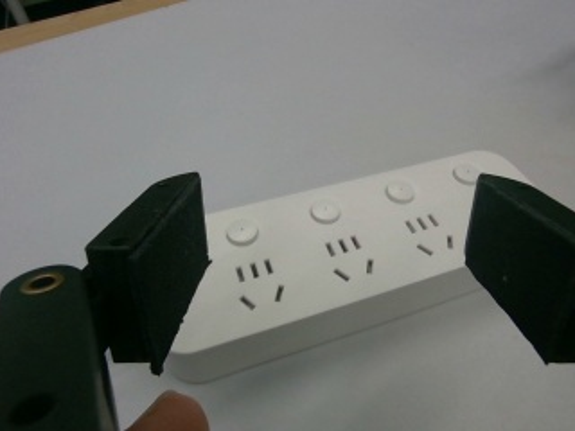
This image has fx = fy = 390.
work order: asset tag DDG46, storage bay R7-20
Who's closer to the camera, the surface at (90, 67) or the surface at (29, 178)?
That's the surface at (29, 178).
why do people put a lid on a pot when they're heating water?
it traps the heat so the water boils faster.
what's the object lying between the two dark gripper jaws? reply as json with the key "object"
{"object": "power strip"}
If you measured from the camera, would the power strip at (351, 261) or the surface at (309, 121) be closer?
The power strip at (351, 261).
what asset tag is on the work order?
DDG46
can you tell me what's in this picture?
a white power strip with round buttons and sockets sits on a pale surface, with the dark jaws of a gripper on either side of it.
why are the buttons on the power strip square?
they aren't square, they're round.
